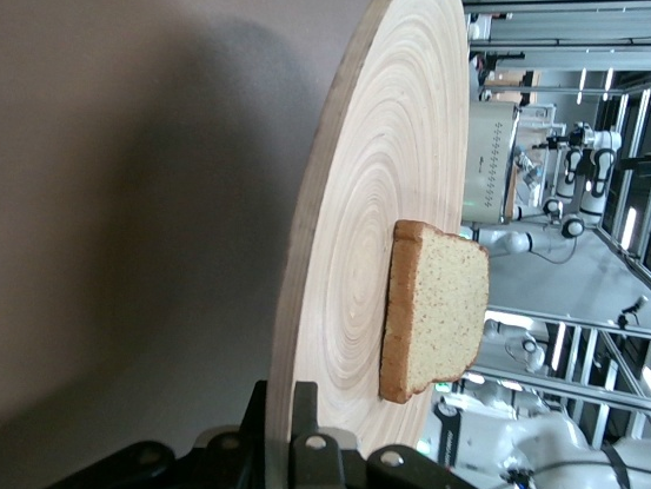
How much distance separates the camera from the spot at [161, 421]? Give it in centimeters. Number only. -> 21.0
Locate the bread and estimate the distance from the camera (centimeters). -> [438, 302], 31.8 centimetres
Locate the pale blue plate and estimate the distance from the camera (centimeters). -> Not in the image
